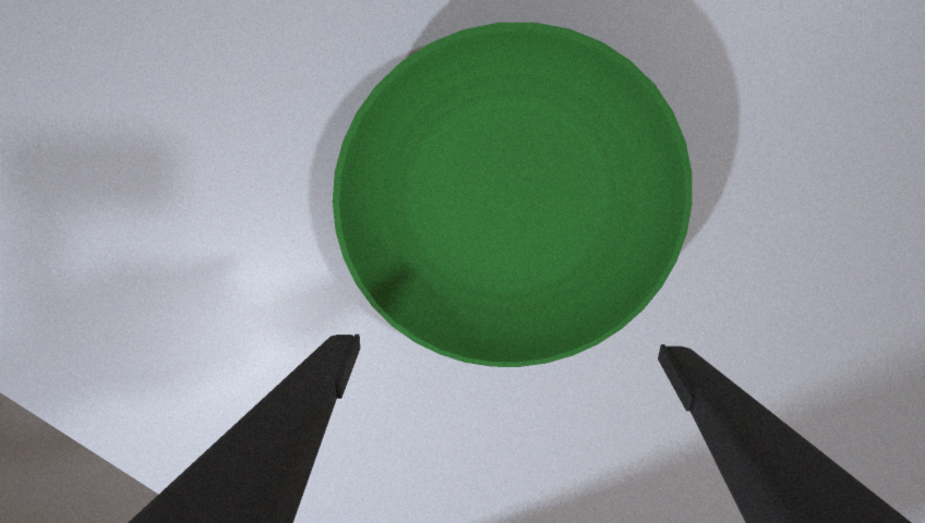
| fingertip move to the spot at pixel <2, 160> (L/R, U/D, F/B) | Left 246 millimeters, up 13 millimeters, forward 140 millimeters. |
| lateral gap from the gripper to the bowl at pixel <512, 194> | Right 9 millimeters. |
| planar fingertip move to the spot at pixel <620, 189> | Right 60 millimeters, up 3 millimeters. |
| left/right shift for the spot at pixel <865, 295> | Right 199 millimeters. |
